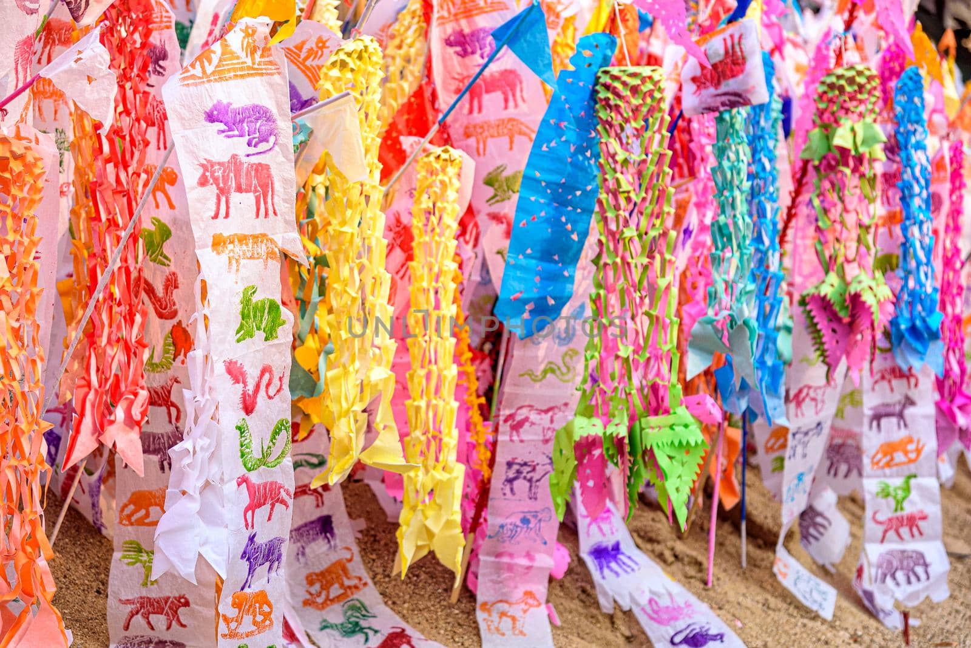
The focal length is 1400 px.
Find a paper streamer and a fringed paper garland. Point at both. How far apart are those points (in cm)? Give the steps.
Paper streamer: pixel (553, 197), depth ~ 142.4 cm
Fringed paper garland: pixel (432, 371), depth ~ 140.1 cm
Offset across the image ~ 21.5 cm
Depth offset = 142.4 - 140.1 = 2.3 cm
Total distance = sqrt(offset across the image**2 + depth offset**2) = sqrt(21.5**2 + 2.3**2) = 21.6 cm
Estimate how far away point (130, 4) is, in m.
1.238
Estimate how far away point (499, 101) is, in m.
1.512
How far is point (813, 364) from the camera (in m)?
1.740
